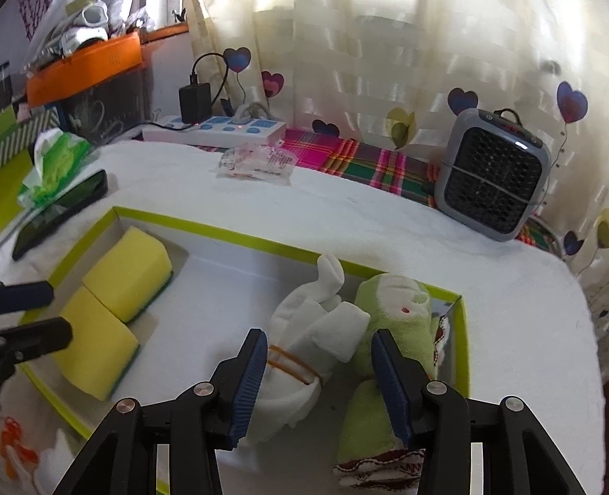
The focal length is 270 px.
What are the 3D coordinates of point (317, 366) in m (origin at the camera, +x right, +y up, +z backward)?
(0.005, -0.054, -0.117)

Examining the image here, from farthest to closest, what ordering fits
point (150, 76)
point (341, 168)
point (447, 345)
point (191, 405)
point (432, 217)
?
point (150, 76), point (341, 168), point (432, 217), point (447, 345), point (191, 405)

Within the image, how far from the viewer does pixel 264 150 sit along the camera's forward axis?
0.32 meters

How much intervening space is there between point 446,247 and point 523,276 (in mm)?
96

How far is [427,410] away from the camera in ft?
0.21

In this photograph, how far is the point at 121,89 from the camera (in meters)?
0.41

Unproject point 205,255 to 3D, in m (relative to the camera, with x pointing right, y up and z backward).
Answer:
(-0.074, -0.005, -0.194)

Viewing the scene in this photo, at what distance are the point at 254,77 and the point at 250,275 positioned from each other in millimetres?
359

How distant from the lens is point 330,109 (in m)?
0.39

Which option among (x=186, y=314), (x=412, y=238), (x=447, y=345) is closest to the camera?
(x=447, y=345)

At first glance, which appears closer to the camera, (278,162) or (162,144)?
(278,162)

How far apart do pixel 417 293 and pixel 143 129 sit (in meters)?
0.50

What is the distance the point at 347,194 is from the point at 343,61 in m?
0.22

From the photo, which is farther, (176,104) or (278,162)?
(176,104)

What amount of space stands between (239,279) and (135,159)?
0.913ft

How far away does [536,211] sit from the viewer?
0.34 metres

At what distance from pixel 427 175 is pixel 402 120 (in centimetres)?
9.2

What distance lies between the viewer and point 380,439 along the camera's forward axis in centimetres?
8.1

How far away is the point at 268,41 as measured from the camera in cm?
34.2

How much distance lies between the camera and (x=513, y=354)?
155mm

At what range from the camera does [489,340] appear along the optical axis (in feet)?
0.54

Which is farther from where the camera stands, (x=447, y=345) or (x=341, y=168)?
(x=341, y=168)

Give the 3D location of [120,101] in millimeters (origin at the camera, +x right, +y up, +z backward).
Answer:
(-394, 318, -424)
